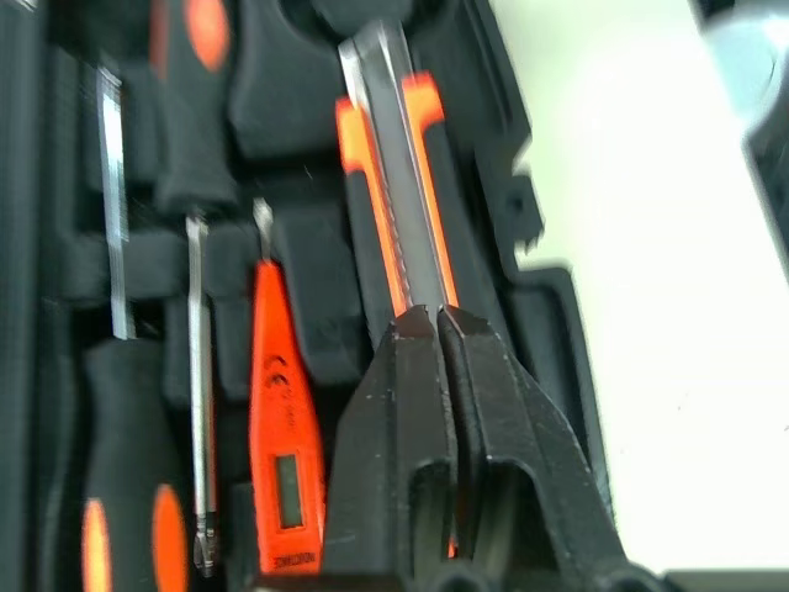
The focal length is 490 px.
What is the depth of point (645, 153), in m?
0.168
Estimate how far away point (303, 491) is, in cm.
12.2
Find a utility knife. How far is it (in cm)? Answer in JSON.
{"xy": [391, 185], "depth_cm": 13.5}
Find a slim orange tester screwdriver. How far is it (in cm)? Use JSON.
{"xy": [280, 432], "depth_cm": 12.5}
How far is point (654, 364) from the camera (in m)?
0.149
